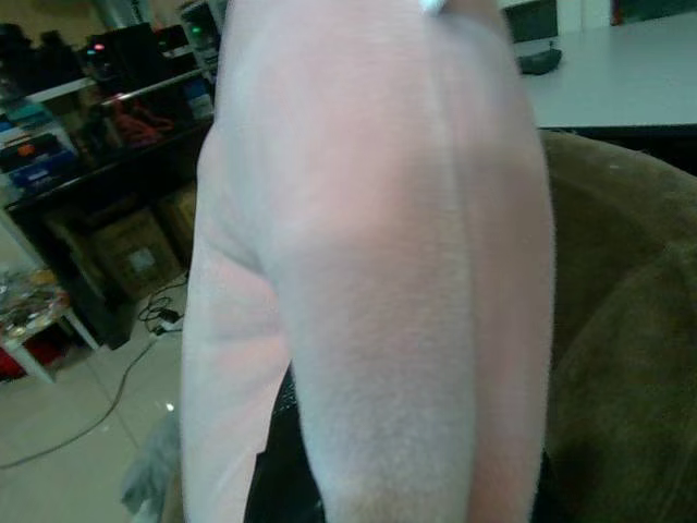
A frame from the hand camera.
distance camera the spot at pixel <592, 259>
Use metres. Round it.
The camera is 0.43 metres from the spot at pixel <592, 259>.

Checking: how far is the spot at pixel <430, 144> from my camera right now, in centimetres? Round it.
I'd say 6 centimetres.

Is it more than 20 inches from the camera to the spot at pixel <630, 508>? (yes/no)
No.

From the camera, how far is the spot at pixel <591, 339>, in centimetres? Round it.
40 centimetres.

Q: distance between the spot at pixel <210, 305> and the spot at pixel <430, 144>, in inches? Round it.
Somewhere around 3 inches.

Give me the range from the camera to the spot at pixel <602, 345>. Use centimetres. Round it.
38 centimetres.

